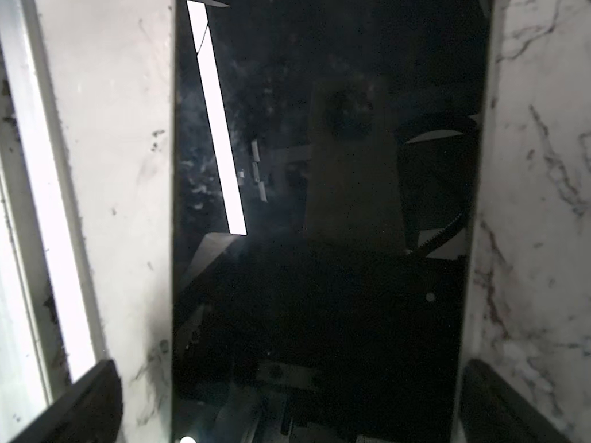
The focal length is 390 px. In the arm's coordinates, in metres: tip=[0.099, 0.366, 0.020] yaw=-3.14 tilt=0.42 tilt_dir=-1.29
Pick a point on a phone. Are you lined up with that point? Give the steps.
Phone: pixel (335, 18)
Spot straight below the gripper: (290, 369)
Gap right in the picture ≈ 0.011 m
Gap up in the picture ≈ 0.084 m
Picture right, in the arm's axes = (cos(yaw), sin(yaw)) = (cos(-3.14), sin(-3.14)) = (-1.000, -0.002)
Picture up, in the arm's axes = (-sin(yaw), cos(yaw)) = (0.002, -1.000)
Move = gap right * picture right + gap up * picture up = 0.011 * (-1.000, -0.002) + 0.084 * (0.002, -1.000) = (-0.011, -0.084) m
Goal = tip + move = (0.099, 0.366) + (-0.011, -0.084) = (0.088, 0.282) m
Distance to move = sqrt((-0.011)^2 + (-0.084)^2) = 0.085 m
Lined up (within 0.02 m)? 0.085 >= 0.02, so no
